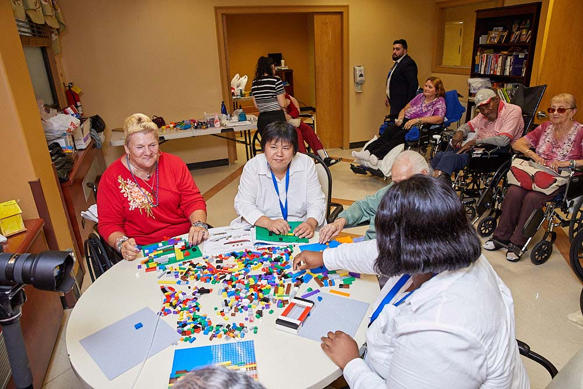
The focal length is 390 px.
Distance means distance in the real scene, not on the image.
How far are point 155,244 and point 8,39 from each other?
163cm

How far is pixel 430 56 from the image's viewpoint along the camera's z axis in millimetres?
6480

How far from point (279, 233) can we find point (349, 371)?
96 cm

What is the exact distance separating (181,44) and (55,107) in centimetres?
181

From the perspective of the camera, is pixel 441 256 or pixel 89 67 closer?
pixel 441 256

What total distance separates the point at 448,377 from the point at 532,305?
2037 mm

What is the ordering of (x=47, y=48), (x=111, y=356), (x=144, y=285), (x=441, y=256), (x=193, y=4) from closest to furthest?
(x=441, y=256), (x=111, y=356), (x=144, y=285), (x=47, y=48), (x=193, y=4)

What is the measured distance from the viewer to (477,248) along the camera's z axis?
0.97 m

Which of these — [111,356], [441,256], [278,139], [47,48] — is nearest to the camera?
[441,256]

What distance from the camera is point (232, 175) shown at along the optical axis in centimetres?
548

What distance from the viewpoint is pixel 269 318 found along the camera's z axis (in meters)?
1.40

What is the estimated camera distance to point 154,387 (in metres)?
1.14

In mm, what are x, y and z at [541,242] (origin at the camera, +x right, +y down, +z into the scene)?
(1872, 363, 2906)

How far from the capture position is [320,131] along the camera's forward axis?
6.42 m

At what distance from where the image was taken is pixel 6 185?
238 centimetres

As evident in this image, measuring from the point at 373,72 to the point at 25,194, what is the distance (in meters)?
5.20

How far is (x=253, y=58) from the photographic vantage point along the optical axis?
9539 mm

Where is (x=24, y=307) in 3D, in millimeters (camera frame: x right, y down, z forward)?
(-1368, 577, 1989)

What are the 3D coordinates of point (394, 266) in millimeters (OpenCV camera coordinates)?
(270, 188, 1011)

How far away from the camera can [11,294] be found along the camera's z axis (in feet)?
3.30

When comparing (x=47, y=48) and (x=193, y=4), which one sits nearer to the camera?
(x=47, y=48)

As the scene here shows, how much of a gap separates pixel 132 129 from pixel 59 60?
3.50 metres
